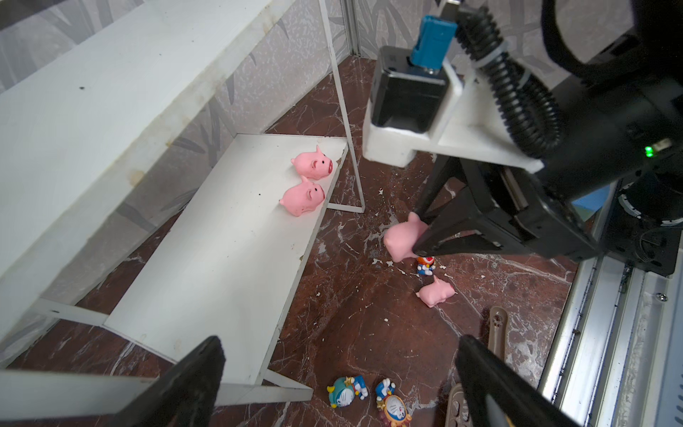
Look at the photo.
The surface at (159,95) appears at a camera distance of 11.6 cm.
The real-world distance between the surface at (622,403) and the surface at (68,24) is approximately 88.5 cm.
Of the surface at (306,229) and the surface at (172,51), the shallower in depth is the surface at (172,51).
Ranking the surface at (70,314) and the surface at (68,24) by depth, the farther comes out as the surface at (68,24).
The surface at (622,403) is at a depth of 25.9 cm.
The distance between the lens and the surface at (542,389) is 28.0 cm.
